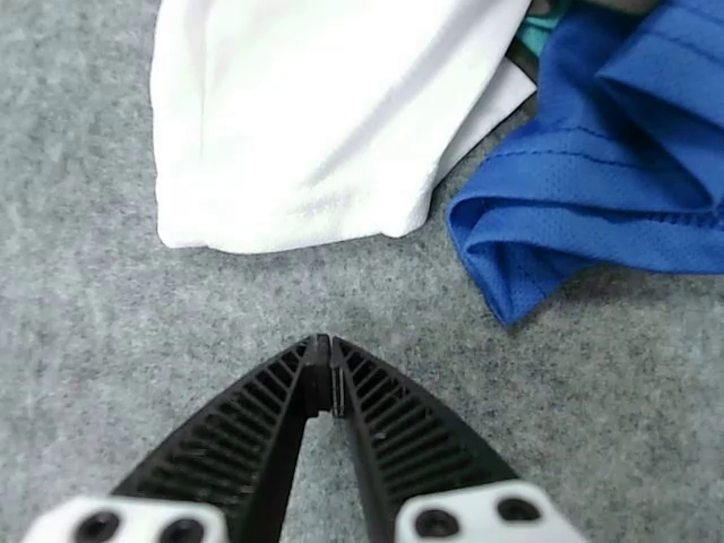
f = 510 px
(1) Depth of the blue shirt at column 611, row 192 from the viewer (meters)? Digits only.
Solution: 0.116
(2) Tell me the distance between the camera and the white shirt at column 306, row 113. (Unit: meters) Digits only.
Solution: 0.132
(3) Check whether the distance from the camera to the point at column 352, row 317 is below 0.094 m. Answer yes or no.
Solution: no
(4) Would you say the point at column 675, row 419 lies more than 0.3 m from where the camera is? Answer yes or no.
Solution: no
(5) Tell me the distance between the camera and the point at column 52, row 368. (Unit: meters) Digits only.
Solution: 0.139
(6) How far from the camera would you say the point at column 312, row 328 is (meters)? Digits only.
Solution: 0.136
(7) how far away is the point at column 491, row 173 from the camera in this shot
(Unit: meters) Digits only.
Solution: 0.124
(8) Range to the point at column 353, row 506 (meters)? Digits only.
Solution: 0.131
